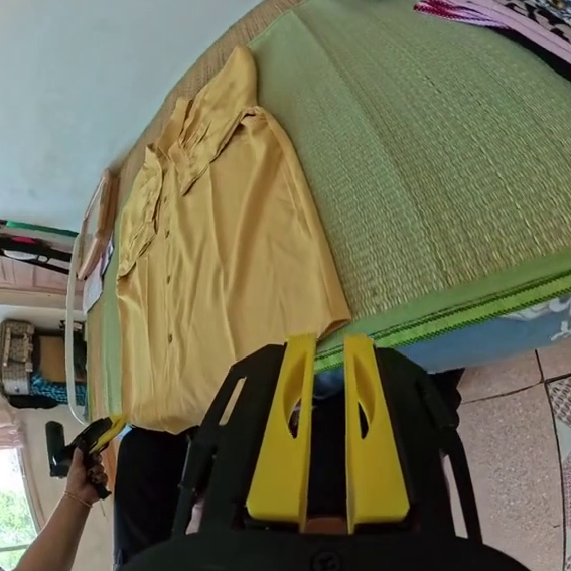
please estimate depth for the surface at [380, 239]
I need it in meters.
0.241 meters.
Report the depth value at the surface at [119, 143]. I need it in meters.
1.001 meters.
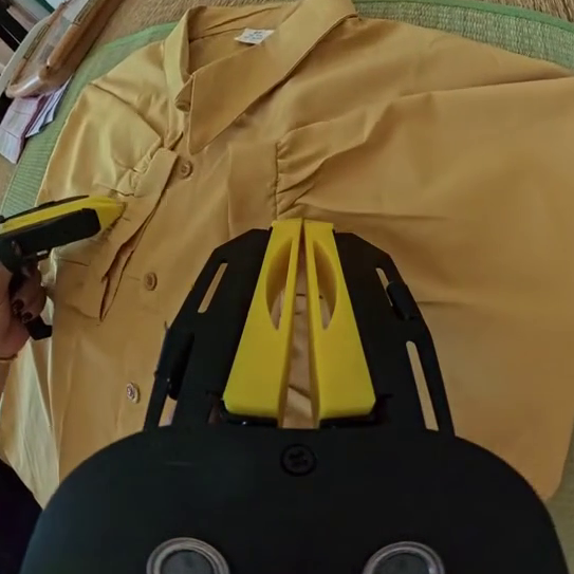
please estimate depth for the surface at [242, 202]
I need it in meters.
0.204 meters.
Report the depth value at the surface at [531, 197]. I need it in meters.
0.140 meters.
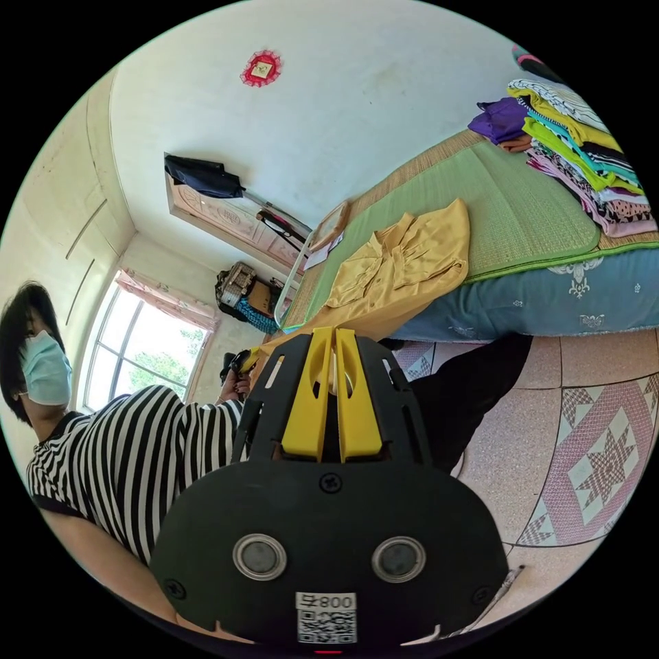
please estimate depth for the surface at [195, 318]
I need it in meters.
2.710 meters.
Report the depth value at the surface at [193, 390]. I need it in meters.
2.823 meters.
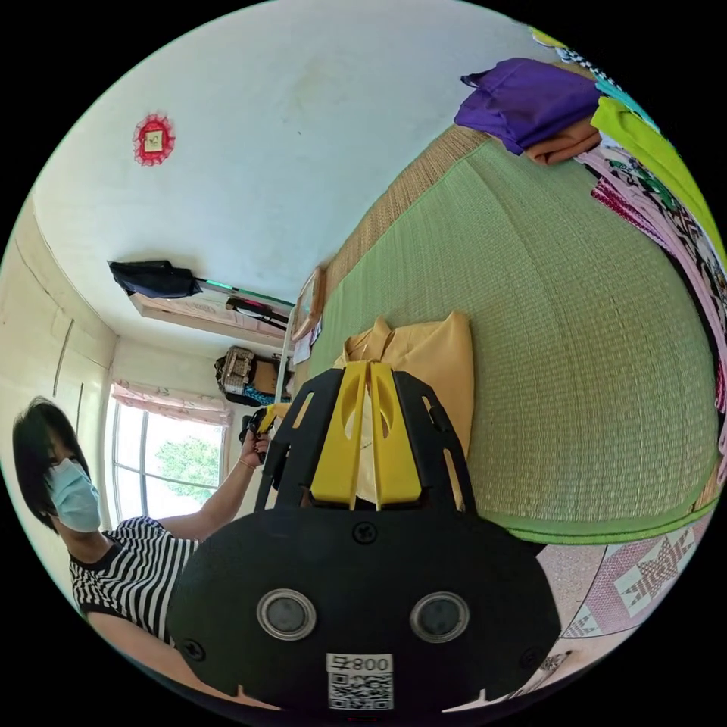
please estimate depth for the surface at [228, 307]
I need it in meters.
1.397 meters.
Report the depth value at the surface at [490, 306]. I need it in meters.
0.287 meters.
